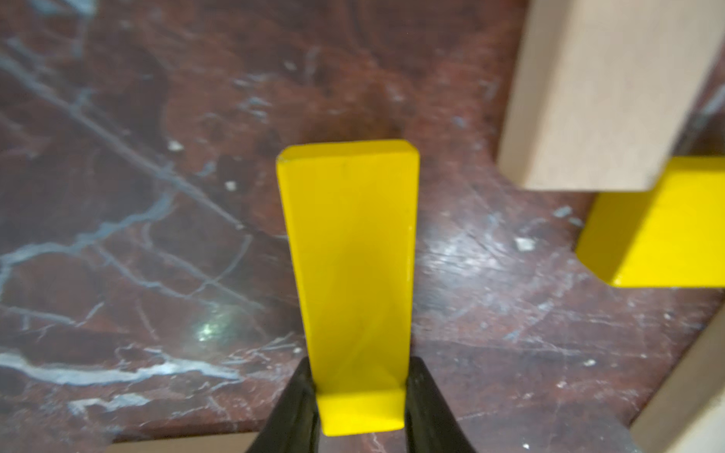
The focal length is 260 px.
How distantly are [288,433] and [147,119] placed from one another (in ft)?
0.261

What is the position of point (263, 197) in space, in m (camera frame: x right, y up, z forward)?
(-0.028, 0.008, 0.072)

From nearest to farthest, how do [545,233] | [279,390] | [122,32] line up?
1. [122,32]
2. [545,233]
3. [279,390]

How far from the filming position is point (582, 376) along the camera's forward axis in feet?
0.348

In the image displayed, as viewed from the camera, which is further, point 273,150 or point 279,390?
point 279,390

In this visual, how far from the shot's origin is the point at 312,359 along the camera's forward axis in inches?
2.95

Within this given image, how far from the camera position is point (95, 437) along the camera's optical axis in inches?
4.86

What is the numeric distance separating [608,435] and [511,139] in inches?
6.14

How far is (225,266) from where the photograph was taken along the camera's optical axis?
8.2 centimetres

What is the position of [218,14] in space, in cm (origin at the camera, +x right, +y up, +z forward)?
(-3.1, 4.2, 5.5)

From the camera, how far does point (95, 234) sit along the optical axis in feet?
0.252

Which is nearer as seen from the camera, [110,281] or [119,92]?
[119,92]

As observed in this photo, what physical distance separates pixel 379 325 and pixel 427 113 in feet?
0.173

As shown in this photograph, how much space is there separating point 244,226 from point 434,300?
0.065 metres

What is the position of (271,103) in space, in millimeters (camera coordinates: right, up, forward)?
(-22, 28, 62)

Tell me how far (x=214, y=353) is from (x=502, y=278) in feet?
0.352

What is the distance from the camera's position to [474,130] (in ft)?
0.212

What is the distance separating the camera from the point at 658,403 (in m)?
0.109

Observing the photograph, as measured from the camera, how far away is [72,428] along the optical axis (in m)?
0.120

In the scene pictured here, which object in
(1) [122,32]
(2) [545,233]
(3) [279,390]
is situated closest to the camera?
(1) [122,32]

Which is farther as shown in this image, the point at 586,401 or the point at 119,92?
the point at 586,401

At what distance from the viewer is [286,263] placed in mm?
82

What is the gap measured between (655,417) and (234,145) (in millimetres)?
189
